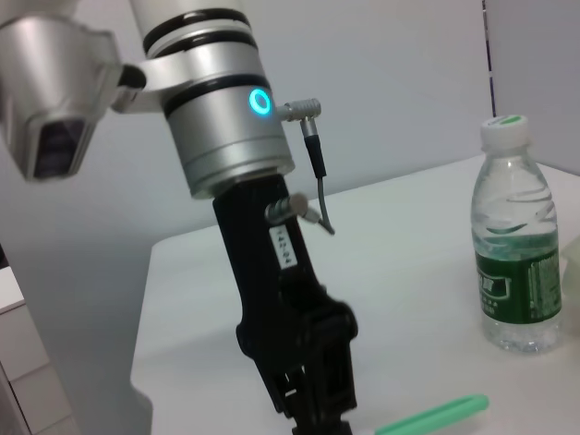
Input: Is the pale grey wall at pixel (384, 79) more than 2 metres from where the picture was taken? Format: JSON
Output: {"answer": false}
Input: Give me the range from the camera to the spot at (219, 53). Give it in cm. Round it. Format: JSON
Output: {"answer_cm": 32}
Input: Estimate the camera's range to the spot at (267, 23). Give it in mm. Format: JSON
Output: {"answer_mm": 842}
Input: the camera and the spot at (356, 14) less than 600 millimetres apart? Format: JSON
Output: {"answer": false}
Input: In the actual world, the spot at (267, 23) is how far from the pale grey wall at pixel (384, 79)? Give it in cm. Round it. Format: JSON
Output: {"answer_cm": 20}
